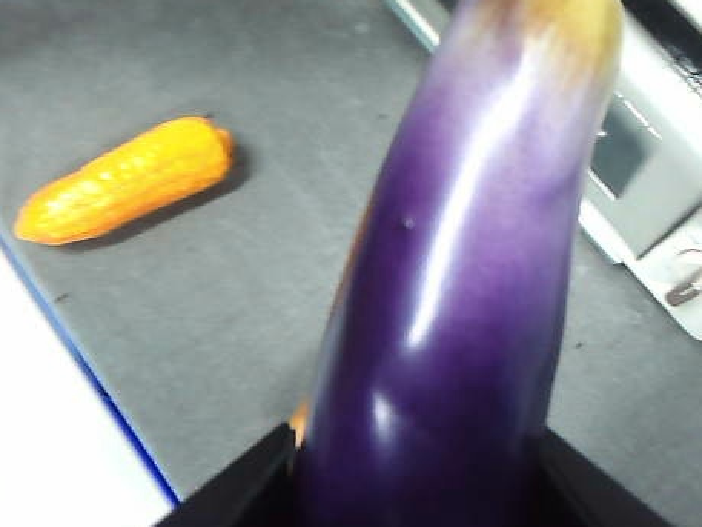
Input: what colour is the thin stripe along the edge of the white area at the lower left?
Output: blue
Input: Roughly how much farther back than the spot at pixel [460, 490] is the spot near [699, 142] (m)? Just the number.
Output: 0.250
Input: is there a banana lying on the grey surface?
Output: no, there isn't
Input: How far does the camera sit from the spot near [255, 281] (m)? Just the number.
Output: 0.456
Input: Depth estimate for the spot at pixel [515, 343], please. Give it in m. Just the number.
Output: 0.092
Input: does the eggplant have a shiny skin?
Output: yes, it's shiny
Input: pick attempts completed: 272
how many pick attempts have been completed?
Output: 272 pick attempts have been completed.
